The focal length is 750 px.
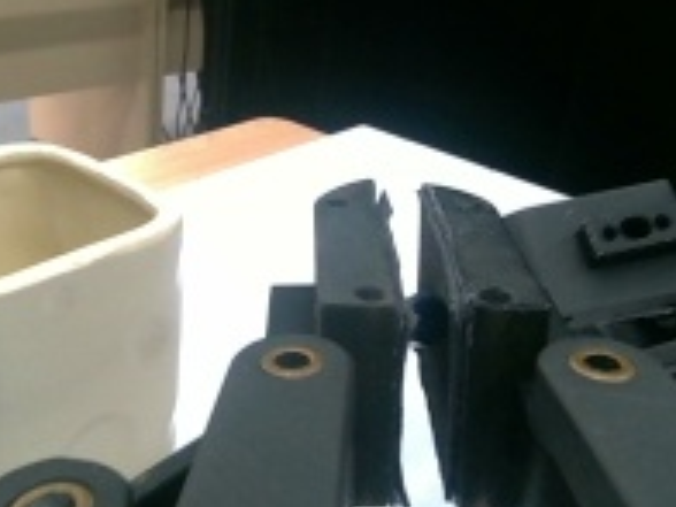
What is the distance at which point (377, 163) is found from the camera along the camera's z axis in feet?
1.840

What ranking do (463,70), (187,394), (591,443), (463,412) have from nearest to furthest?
(591,443) < (463,412) < (187,394) < (463,70)

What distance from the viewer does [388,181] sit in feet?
1.761

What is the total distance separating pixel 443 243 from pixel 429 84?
1.174m

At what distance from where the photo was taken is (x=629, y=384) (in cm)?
7.2

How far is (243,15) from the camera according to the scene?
1.500m

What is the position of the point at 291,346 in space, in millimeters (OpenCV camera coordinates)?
(-5, 10, 77)

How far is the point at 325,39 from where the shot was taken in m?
1.361

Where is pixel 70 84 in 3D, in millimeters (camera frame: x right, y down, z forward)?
(-622, -394, 1712)

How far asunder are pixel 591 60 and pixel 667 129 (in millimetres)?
141

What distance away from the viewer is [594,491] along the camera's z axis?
0.063 metres

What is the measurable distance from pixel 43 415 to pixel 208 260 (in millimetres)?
222

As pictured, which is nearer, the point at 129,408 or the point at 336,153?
the point at 129,408

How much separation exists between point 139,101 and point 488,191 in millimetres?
1493

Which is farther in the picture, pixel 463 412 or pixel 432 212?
pixel 432 212

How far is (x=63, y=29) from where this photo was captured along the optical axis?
163.8 centimetres

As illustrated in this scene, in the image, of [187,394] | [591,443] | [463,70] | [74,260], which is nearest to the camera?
[591,443]

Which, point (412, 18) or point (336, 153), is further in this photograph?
point (412, 18)

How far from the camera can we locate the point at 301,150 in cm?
57.0

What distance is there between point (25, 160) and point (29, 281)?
3.22 inches

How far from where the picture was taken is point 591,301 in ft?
0.464

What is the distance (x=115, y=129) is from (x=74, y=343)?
1894 mm

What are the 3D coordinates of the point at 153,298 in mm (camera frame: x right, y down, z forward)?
(-52, 12, 208)
